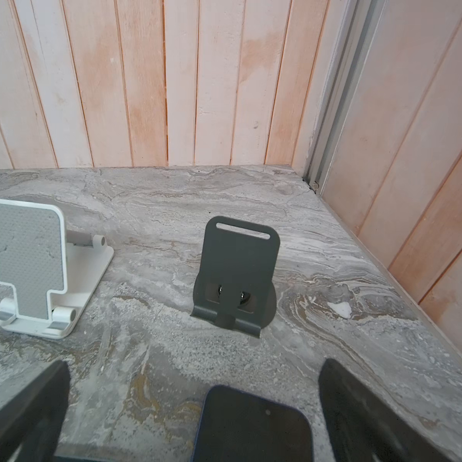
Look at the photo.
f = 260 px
Determine the left-right offset of the dark stand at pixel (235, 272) from the fingertips. Reply in plain English.
Answer:
The lateral shift required before the jaws line up with the dark stand is 3.7 cm to the right.
How far ahead, along the approach direction, is the dark stand from the gripper fingers? Reply in plain English.
Answer:
Along where the gripper points, the separation between its tips and the dark stand is 11.0 cm.
